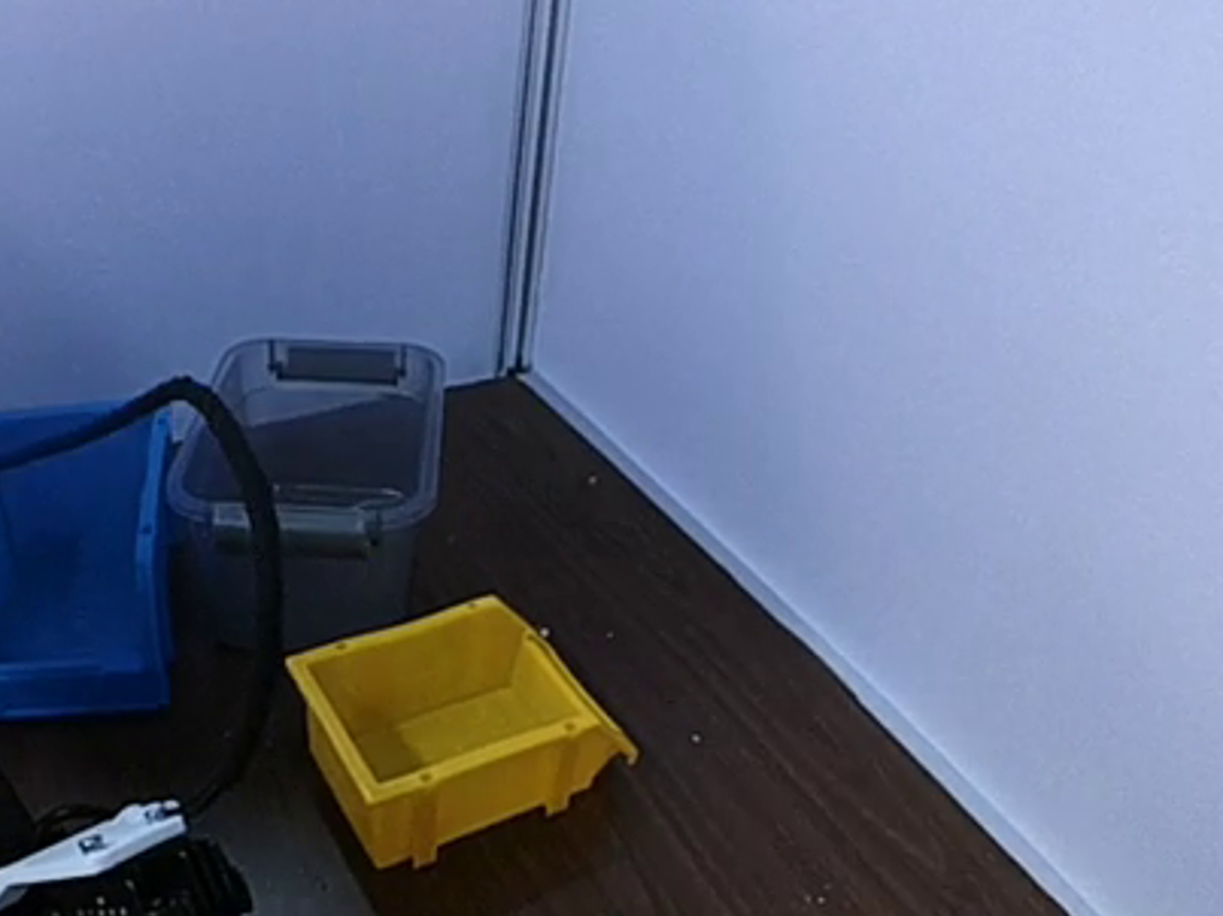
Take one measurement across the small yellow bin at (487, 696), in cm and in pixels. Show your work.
Actual span ≈ 12.9 cm
Edges: (421, 621), (502, 820)
Apparent span = √((502 − 421)² + (820 − 621)²) = 215 px
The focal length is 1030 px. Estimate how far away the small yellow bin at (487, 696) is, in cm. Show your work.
Depth = focal length × actual span ÷ apparent span = 1030 × 12.9 ÷ 215 = 61.8 cm
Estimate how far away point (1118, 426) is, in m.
0.51
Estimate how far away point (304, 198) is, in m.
0.88
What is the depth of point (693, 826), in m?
0.62
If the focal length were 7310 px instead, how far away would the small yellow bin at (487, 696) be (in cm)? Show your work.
Depth = focal length × actual span ÷ apparent span = 7310 × 12.9 ÷ 215 = 438.6 cm
